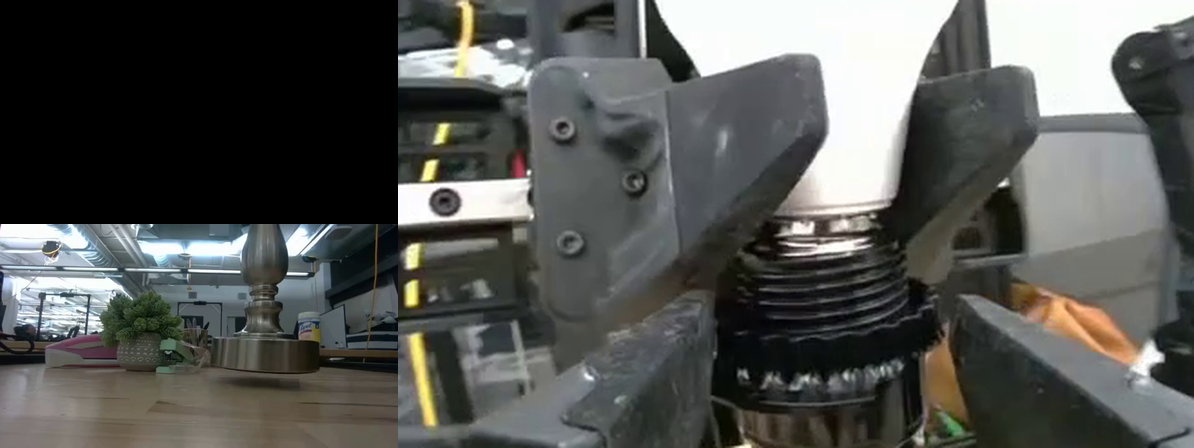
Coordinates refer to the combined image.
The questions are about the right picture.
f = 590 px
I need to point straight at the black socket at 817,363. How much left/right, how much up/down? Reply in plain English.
0.0 cm to the left and 0.5 cm down, roughly.
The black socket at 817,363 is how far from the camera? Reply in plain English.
Depth: 10.5 cm.
